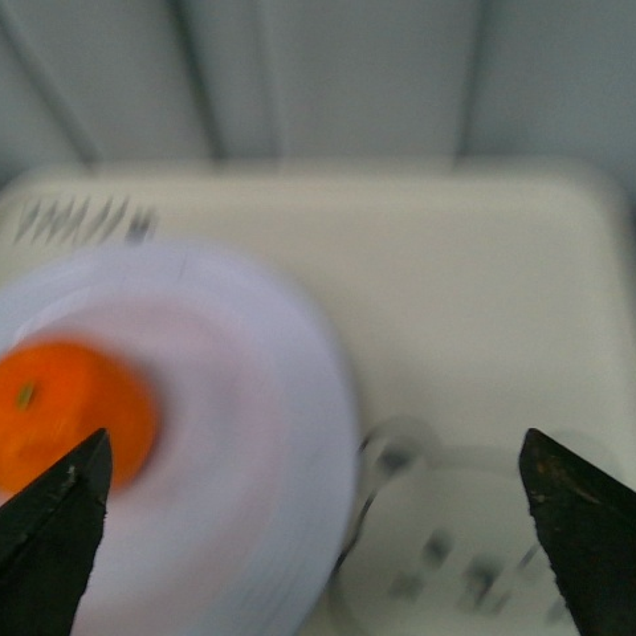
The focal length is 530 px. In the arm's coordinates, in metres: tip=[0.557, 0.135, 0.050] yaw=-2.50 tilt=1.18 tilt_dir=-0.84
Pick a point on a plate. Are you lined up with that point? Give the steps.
Plate: at (223, 539)
Where the gripper would land if lowered vertically: (348, 585)
Gap right in the image ≈ -0.051 m
Gap up in the image ≈ 0.018 m
Image right, in the arm's axes = (cos(yaw), sin(yaw)) = (cos(-2.50), sin(-2.50)) = (-0.801, -0.598)
Image up, in the arm's axes = (-sin(yaw), cos(yaw)) = (0.598, -0.801)
Move = gap right · image right + gap up · image up = -0.051 · (-0.801, -0.598) + 0.018 · (0.598, -0.801) = (0.052, 0.016) m
Target = tip + move = (0.557, 0.135) + (0.052, 0.016) = (0.609, 0.151) m
Length of the move = √(0.052² + 0.016²) = 0.054 m
Lined up (within 0.02 m)? 0.054 ≥ 0.02, so no
